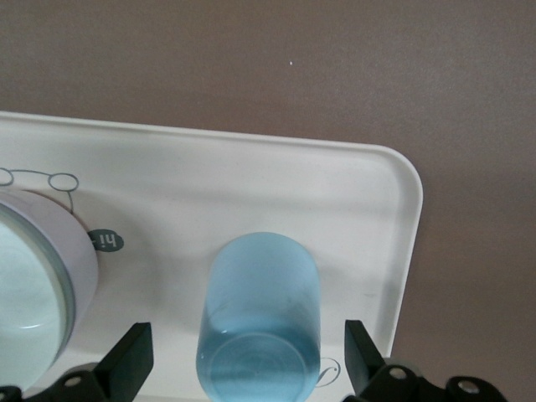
How far must I push the gripper forward so the fingertips line up with the tray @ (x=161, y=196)?
4.7 centimeters

How long is a straight line from the fingertips to the light blue cup @ (x=260, y=337)?
3.6 centimeters

Do I correct left or right to get aligned with the tray?
left

